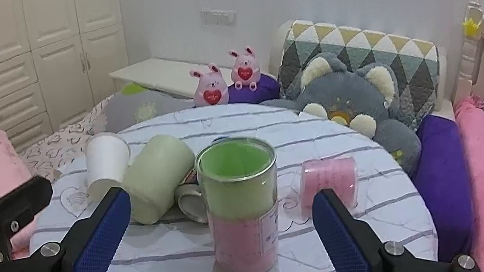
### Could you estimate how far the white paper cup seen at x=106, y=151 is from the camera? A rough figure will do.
37 cm

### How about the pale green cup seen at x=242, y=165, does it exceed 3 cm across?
yes

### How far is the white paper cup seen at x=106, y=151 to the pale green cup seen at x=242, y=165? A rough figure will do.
21 cm

